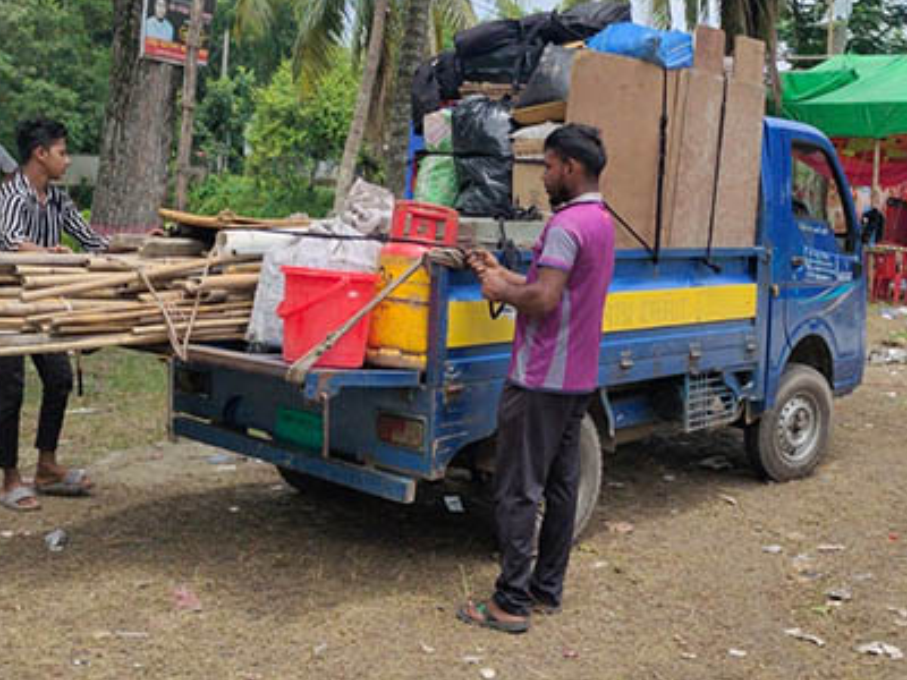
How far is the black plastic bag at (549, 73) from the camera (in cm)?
491.4
